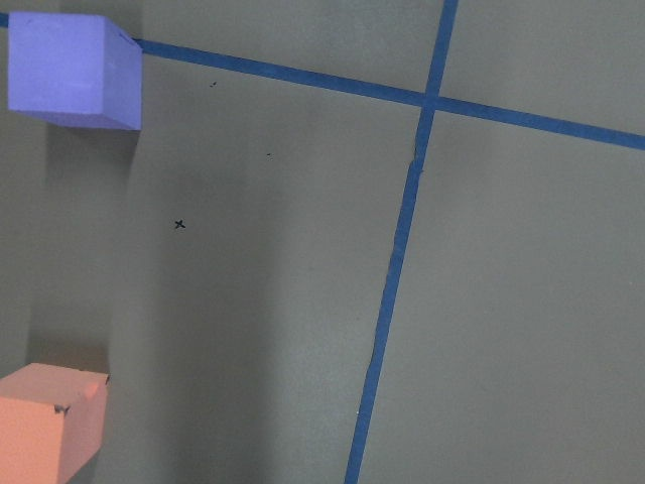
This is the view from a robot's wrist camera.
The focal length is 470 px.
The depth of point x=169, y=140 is 34.2 cm.
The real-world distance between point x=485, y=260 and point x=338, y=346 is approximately 12.7 cm.
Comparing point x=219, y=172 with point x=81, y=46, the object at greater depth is point x=219, y=172.
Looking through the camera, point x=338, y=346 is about 35.2 cm away.
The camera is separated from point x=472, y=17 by 33.5 cm.
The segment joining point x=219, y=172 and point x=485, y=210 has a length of 19.8 cm.
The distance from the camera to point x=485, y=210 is 34.4 cm.
